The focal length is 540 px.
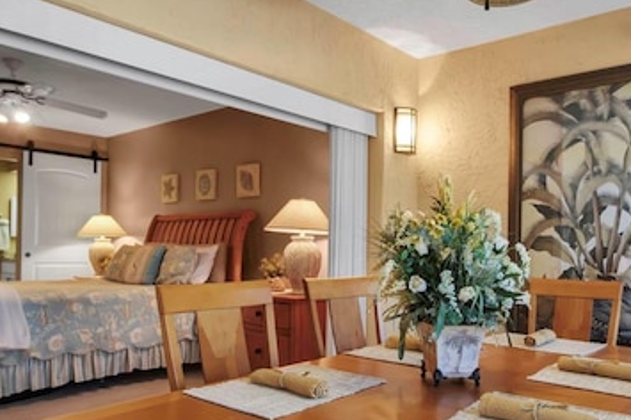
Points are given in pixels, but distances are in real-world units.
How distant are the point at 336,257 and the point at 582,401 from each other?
2.28m

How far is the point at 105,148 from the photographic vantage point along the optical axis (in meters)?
7.37

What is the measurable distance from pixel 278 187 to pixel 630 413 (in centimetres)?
392

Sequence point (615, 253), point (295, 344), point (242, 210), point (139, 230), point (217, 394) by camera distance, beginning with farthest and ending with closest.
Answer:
point (139, 230) → point (242, 210) → point (295, 344) → point (615, 253) → point (217, 394)

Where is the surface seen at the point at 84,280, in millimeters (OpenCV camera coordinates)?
(-2222, 703, 5471)

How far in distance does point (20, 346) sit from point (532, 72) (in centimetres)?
376

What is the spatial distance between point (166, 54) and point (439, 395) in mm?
1931

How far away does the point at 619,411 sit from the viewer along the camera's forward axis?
1.22 metres

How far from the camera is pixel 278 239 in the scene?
4871 mm

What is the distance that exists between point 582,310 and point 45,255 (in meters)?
6.27

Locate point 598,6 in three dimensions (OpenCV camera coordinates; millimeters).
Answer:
(1574, -1123, 2960)

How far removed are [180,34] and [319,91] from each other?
0.91m

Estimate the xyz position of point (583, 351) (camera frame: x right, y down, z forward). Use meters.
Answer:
(1.05, 0.55, 1.98)

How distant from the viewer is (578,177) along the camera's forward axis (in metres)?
3.05

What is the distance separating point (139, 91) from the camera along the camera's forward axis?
17.3 feet

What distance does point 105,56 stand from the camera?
7.70 ft

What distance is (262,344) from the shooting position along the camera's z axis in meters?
4.05

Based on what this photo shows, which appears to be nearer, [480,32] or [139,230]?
[480,32]

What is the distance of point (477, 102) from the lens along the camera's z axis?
11.7ft

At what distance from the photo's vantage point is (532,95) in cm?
330

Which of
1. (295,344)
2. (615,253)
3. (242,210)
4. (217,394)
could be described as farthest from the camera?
(242,210)

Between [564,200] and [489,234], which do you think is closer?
[489,234]

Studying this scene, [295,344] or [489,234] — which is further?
[295,344]
